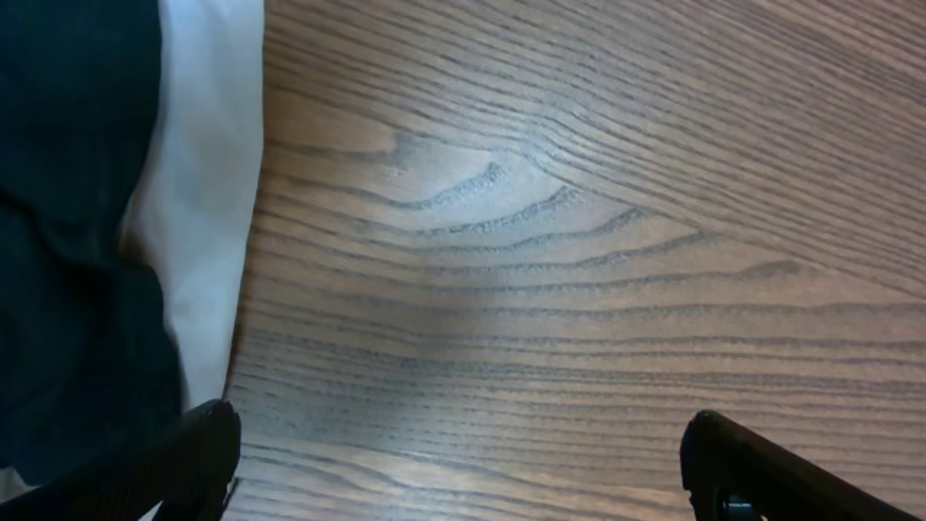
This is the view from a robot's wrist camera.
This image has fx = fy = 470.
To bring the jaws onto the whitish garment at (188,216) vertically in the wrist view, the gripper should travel 2.3 cm up.
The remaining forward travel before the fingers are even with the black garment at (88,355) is 3.6 cm.
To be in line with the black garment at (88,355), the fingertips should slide 10.6 cm to the left.
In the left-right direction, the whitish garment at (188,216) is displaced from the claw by 8.1 cm to the left.
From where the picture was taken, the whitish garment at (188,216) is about 13.8 cm away.
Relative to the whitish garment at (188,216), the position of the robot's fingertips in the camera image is lower.
